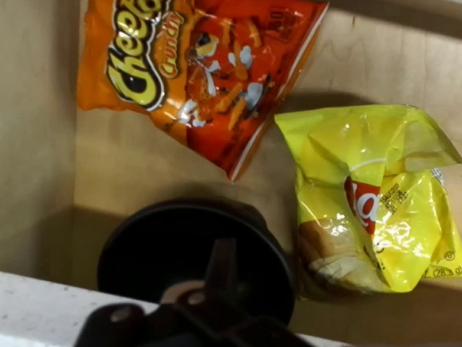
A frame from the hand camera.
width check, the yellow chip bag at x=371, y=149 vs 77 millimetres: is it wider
yes

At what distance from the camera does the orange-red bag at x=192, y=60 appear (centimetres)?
23.4

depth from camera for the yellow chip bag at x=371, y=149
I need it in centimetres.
24.9

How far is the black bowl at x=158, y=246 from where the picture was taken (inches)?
10.0

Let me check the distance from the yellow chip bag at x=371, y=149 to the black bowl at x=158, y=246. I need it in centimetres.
13.6

